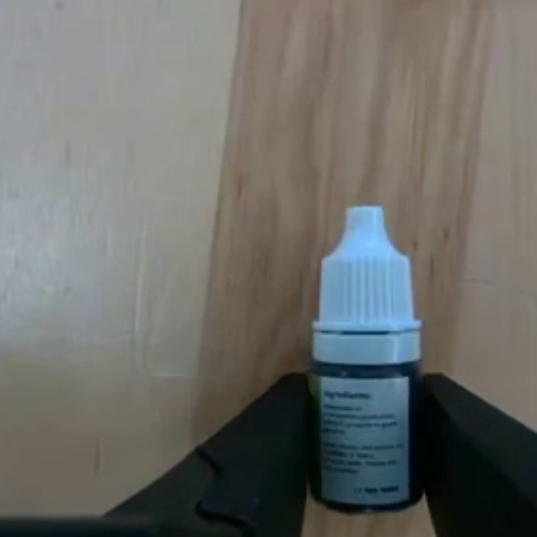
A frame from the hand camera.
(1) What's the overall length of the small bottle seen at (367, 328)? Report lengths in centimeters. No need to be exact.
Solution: Roughly 5 cm
